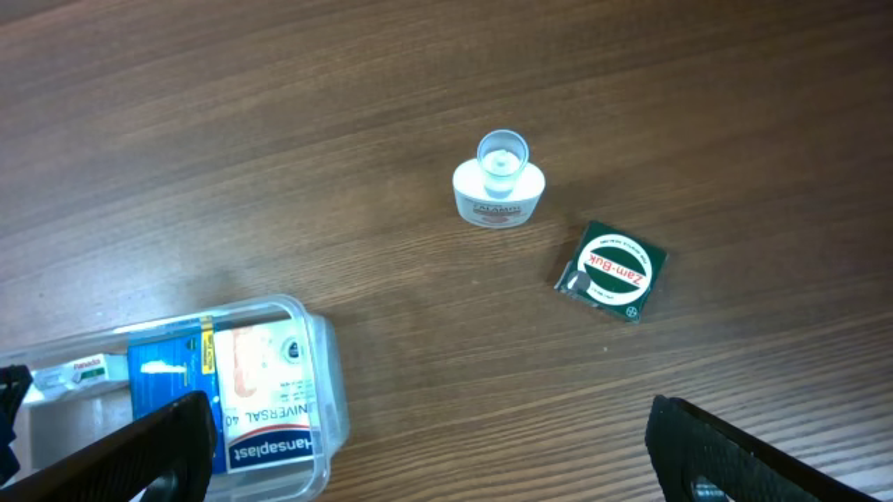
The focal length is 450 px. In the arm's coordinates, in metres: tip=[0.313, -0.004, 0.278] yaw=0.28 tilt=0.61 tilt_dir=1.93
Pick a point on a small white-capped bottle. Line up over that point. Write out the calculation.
Small white-capped bottle: at (497, 180)
Going straight down, the gripper lands at: (463, 352)
Offset right in the picture ≈ 0.024 m
Offset up in the picture ≈ 0.112 m
Picture right, in the arm's axes = (cos(yaw), sin(yaw)) = (cos(0.28), sin(0.28)) = (0.961, 0.276)
Picture up, in the arm's axes = (-sin(yaw), cos(yaw)) = (-0.276, 0.961)
Move = offset right × picture right + offset up × picture up = 0.024 × (0.961, 0.276) + 0.112 × (-0.276, 0.961) = (-0.008, 0.114) m
Target = tip + move = (0.313, -0.004) + (-0.008, 0.114) = (0.305, 0.110) m
Length of the move = √((-0.008)² + 0.114²) = 0.114 m
Already lined up (within 0.02 m)? 0.114 ≥ 0.02, so no
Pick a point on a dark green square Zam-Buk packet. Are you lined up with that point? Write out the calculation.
Dark green square Zam-Buk packet: at (609, 278)
Going straight down, the gripper lands at: (463, 352)
Offset right in the picture ≈ 0.116 m
Offset up in the picture ≈ 0.060 m
Picture right, in the arm's axes = (cos(yaw), sin(yaw)) = (cos(0.28), sin(0.28)) = (0.961, 0.276)
Picture up, in the arm's axes = (-sin(yaw), cos(yaw)) = (-0.276, 0.961)
Move = offset right × picture right + offset up × picture up = 0.116 × (0.961, 0.276) + 0.060 × (-0.276, 0.961) = (0.095, 0.090) m
Target = tip + move = (0.313, -0.004) + (0.095, 0.090) = (0.408, 0.086) m
Length of the move = √(0.095² + 0.090²) = 0.131 m
Lined up (within 0.02 m)? 0.131 ≥ 0.02, so no
